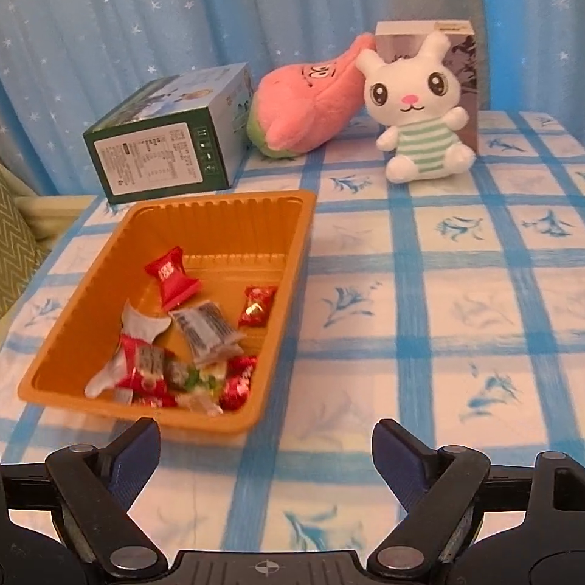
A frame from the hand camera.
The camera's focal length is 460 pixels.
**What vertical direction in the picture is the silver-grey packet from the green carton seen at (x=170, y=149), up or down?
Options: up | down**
down

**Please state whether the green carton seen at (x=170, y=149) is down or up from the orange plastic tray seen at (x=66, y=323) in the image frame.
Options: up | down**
up

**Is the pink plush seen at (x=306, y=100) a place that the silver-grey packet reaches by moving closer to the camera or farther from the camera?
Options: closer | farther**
farther

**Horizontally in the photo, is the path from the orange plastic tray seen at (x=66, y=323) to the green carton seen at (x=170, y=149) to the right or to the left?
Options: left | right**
right

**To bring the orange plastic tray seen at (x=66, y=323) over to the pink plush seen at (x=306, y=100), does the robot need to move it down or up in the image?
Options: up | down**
up

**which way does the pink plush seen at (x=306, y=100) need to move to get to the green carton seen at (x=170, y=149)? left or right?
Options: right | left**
left

